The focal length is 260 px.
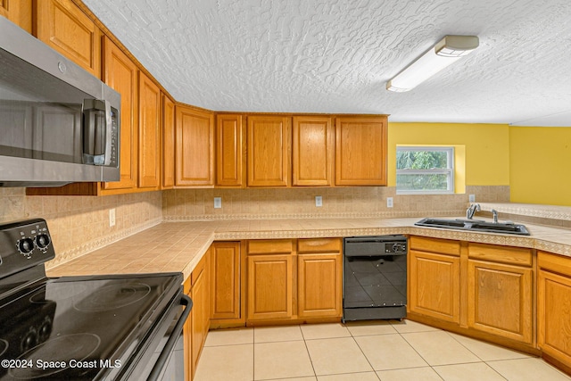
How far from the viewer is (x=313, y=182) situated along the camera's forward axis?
2803 mm

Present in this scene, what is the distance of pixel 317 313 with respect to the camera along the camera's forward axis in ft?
8.04

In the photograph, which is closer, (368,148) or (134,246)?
(134,246)

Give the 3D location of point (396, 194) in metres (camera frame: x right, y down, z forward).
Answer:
(1.35, 0.05, 3.16)

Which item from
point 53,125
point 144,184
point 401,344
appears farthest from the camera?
point 401,344

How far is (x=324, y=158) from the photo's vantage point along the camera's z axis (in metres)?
2.81

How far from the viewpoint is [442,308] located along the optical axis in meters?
2.35

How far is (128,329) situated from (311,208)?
2430 millimetres

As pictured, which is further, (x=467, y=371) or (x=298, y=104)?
(x=298, y=104)

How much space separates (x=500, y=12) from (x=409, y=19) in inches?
15.1

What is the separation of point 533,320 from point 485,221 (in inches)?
35.7

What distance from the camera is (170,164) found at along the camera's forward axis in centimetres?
229

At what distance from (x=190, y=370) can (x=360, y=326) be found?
1568 mm

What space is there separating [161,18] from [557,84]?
8.98 ft

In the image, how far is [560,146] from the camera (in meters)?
3.20

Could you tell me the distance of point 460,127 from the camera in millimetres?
3205

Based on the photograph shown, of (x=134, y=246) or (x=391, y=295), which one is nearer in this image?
(x=134, y=246)

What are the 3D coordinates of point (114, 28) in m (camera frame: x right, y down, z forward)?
(-0.85, -0.80, 1.29)

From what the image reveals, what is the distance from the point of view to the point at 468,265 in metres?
2.25

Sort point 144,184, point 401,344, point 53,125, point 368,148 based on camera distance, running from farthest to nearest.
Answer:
point 368,148 → point 401,344 → point 144,184 → point 53,125

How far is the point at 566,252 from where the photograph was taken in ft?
5.84

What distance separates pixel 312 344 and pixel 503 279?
164 centimetres

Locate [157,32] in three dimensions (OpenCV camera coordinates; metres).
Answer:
(-0.65, -0.80, 1.32)
